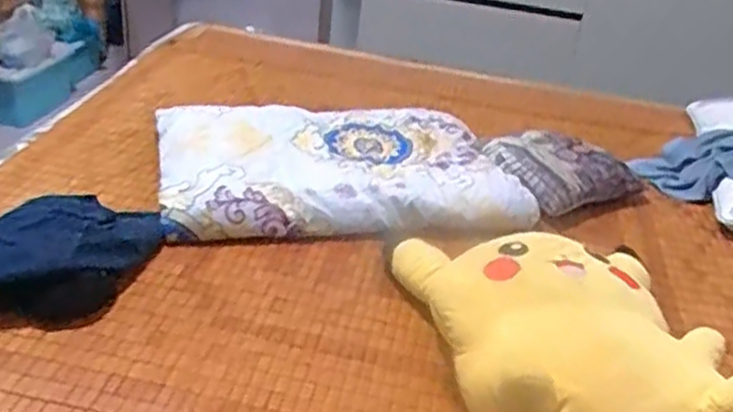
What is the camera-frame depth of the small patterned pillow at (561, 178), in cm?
164.5
